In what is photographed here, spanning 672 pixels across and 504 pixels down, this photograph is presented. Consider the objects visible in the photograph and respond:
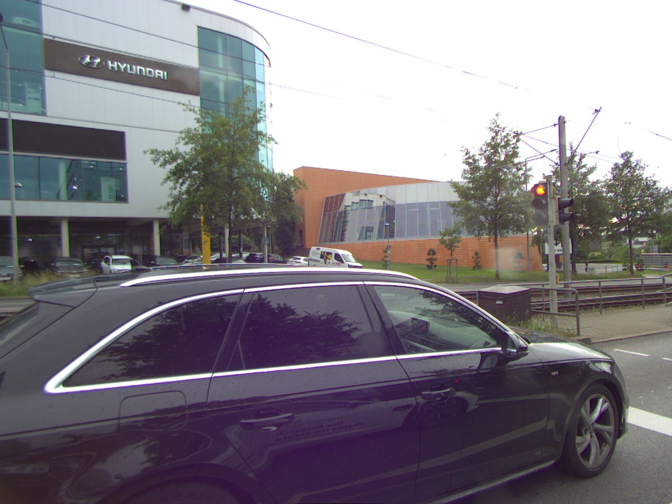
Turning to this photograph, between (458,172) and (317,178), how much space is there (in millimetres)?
29527

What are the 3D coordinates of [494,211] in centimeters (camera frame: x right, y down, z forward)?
(1360, -329, 3521)

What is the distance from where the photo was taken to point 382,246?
46.6 m

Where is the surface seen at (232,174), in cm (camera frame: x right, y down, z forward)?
(-660, -477, 2643)

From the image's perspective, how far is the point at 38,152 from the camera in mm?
28482

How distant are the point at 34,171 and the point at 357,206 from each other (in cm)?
3902

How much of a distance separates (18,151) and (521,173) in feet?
126

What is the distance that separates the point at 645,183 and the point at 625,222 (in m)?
4.71

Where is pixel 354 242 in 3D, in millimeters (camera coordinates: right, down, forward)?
(2577, -1288, 57332)

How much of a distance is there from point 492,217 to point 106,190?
100.0ft

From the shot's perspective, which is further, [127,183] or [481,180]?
[481,180]

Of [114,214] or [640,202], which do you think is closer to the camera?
[114,214]

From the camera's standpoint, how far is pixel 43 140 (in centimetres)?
2855

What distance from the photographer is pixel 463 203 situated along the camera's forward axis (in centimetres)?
3505

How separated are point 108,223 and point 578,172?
46186 mm

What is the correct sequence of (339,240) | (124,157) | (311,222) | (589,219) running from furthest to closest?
1. (311,222)
2. (339,240)
3. (589,219)
4. (124,157)

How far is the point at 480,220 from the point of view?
35.5 metres

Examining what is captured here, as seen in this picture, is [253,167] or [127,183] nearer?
[253,167]

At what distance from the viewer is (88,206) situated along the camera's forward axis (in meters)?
30.0

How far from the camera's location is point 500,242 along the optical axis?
53612 millimetres

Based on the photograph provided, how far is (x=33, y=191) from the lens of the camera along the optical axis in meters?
29.9

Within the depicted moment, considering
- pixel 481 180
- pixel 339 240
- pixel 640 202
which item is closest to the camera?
pixel 481 180

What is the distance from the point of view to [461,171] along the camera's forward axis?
39.4m
